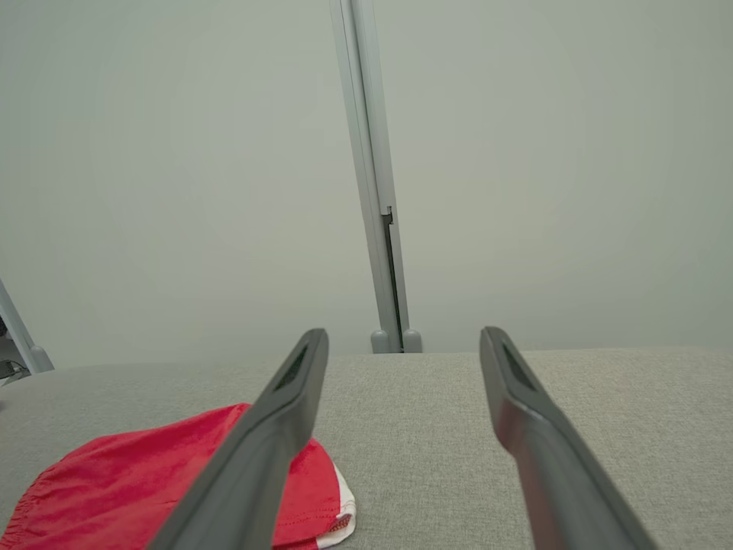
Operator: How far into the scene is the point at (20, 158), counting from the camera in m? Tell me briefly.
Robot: 0.852m.
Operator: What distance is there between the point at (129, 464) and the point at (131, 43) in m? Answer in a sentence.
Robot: They're about 0.748m apart.
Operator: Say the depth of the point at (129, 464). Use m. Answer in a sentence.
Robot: Its depth is about 0.291m.
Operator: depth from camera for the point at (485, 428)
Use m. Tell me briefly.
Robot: Looks like 0.304m.
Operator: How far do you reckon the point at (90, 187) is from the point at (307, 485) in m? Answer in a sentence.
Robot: The distance is about 0.861m.
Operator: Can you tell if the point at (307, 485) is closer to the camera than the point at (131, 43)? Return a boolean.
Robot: True
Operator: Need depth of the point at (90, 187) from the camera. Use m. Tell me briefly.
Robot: 0.842m from the camera.
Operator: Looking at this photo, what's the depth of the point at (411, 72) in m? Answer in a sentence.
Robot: It's 0.646m away.
